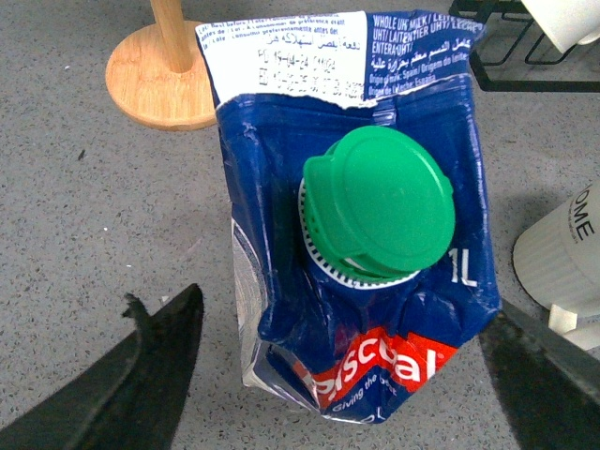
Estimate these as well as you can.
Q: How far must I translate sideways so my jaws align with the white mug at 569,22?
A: 0.210 meters right
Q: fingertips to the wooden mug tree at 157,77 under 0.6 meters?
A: yes
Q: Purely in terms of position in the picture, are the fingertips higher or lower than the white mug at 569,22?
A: lower
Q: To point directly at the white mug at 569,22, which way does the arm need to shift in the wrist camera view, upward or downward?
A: up
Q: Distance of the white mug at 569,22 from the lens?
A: approx. 0.300 meters
